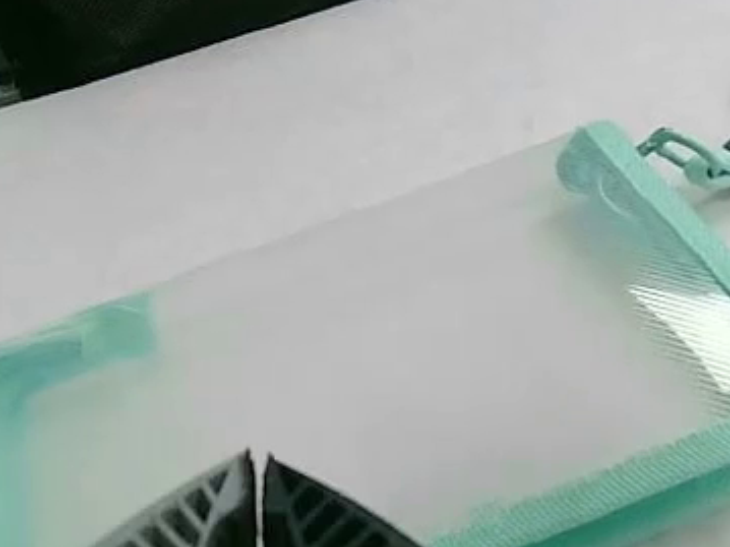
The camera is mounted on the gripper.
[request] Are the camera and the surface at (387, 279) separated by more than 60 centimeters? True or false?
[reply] False.
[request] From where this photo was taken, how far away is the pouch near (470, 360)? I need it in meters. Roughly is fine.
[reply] 0.28 meters.
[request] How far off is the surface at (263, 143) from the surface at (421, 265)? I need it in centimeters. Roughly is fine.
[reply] 12 centimeters.
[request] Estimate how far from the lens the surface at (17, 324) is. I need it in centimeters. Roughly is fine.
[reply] 35 centimeters.
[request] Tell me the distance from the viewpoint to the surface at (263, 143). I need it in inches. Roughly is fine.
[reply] 16 inches.
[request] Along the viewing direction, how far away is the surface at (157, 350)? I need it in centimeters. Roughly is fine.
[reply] 32 centimeters.
